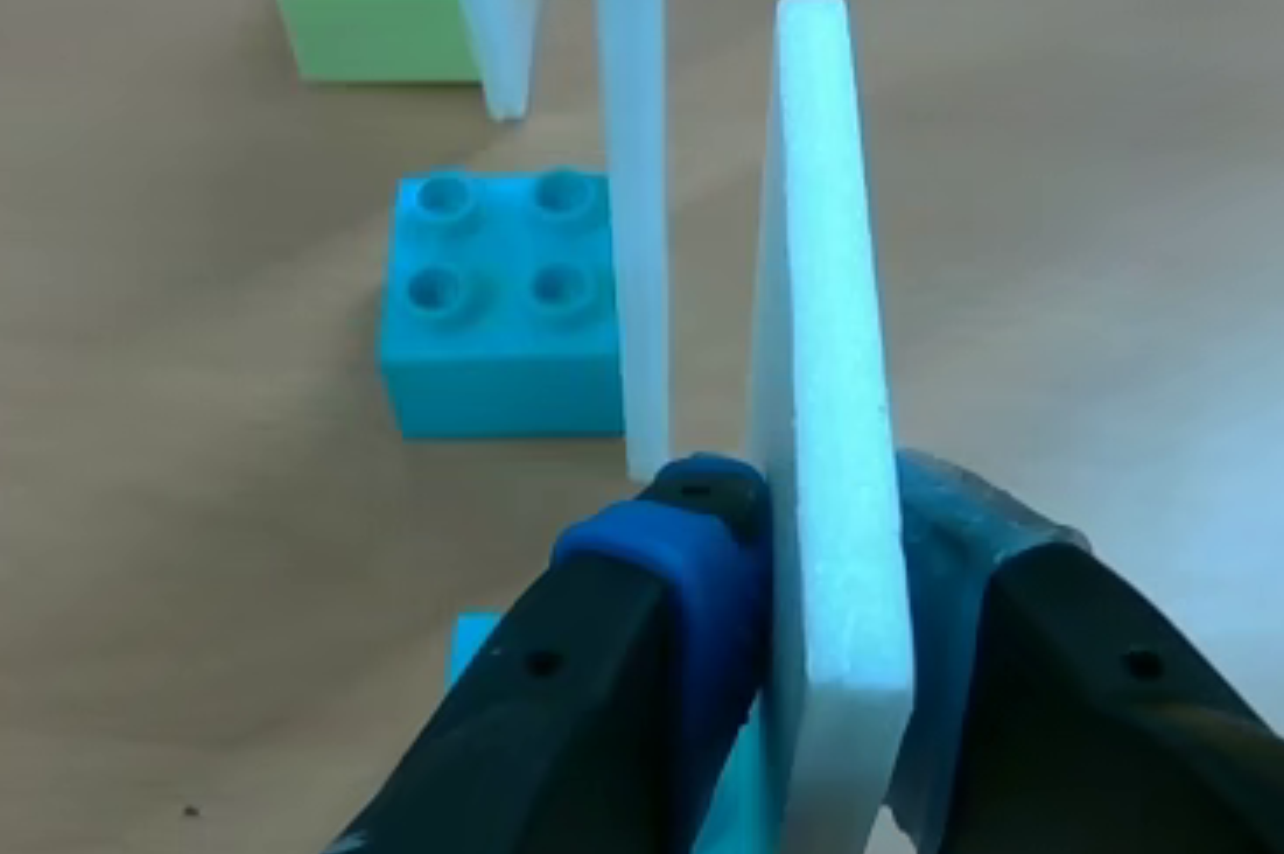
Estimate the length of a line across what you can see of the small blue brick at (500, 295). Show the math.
Real size ≈ 3.4 cm
Opposite edges: (500, 176), (500, 435)
Apparent size = 435 − 176 = 259 px
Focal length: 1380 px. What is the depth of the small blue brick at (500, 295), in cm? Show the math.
Depth = focal length × real size ÷ apparent size = 1380 × 3.4 ÷ 259 = 18.1 cm
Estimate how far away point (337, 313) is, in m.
0.20
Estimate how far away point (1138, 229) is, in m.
0.21
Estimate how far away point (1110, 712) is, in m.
0.08
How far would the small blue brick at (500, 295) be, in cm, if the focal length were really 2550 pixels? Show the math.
Depth = focal length × real size ÷ apparent size = 2550 × 3.4 ÷ 259 = 33.5 cm
